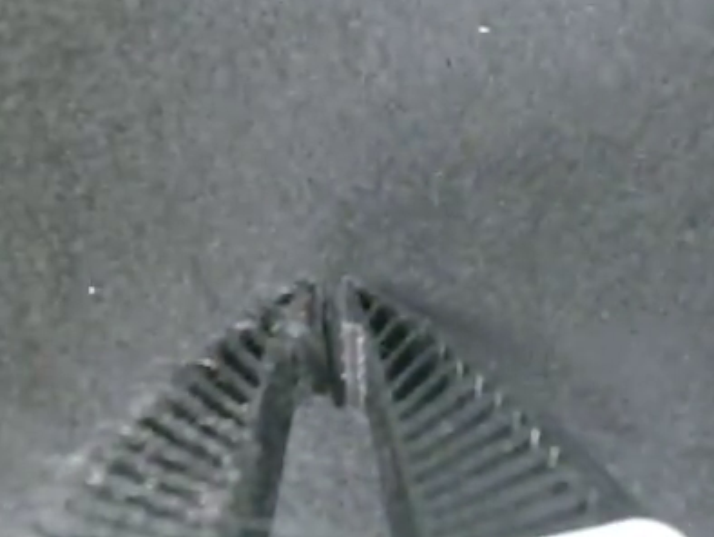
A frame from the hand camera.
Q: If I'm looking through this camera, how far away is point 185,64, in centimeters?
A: 11.9 cm.
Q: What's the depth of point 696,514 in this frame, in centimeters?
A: 13.7 cm.
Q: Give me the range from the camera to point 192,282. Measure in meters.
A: 0.128 m.
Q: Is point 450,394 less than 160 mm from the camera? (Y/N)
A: Y.
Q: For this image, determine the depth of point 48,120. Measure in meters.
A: 0.122 m.
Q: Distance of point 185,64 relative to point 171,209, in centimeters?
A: 2.2 cm.
